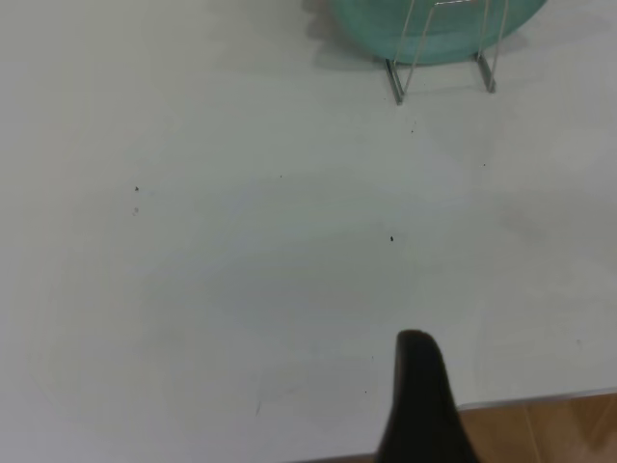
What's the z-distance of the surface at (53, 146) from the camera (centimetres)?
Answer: 54.9
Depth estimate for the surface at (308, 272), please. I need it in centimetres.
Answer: 49.4
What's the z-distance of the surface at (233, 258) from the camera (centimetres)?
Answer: 50.1
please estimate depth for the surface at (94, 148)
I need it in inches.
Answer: 21.6
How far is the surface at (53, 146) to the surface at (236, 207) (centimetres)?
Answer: 18.3
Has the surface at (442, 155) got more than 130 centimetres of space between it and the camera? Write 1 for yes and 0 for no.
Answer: 0
